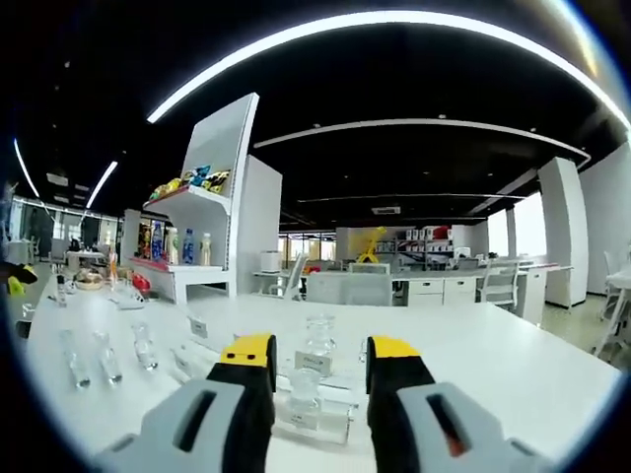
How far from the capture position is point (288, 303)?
1025mm

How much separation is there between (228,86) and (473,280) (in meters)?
3.606

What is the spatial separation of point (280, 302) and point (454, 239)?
5.621 meters

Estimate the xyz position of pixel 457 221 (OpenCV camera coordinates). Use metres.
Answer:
(3.932, -0.470, 5.182)

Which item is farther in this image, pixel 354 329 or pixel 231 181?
pixel 231 181

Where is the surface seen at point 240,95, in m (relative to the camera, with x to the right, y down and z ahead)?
(-1.047, -1.790, 2.020)

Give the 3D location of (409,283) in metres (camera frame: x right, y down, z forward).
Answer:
(0.927, 0.495, 2.073)

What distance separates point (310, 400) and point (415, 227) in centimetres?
595.9

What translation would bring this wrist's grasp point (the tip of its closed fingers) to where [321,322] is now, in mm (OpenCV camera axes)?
(-13, 58, 134)

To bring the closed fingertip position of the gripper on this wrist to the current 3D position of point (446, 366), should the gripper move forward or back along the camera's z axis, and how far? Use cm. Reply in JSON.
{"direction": "forward", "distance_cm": 19.6}

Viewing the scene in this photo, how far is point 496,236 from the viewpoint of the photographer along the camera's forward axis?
4211 millimetres

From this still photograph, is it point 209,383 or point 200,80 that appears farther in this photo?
point 200,80

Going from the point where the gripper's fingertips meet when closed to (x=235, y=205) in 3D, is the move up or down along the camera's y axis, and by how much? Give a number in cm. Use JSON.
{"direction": "up", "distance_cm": 23.5}

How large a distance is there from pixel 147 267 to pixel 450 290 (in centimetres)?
257.3

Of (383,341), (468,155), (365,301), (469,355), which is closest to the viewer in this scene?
(383,341)

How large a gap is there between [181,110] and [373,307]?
326.4cm

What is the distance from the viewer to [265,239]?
3306 mm

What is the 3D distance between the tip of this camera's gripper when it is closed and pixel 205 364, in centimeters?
28.2

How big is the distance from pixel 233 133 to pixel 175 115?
7.014 ft

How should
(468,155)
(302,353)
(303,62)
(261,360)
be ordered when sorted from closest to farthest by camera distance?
(261,360), (302,353), (303,62), (468,155)

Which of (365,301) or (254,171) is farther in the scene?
(254,171)

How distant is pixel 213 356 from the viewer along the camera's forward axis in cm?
26.3

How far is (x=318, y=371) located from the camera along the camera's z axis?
0.756 feet

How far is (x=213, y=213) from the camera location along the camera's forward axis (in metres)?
1.069

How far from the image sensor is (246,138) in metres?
1.149

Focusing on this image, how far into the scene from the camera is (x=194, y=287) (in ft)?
3.935

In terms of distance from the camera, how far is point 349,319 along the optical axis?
2.463 ft
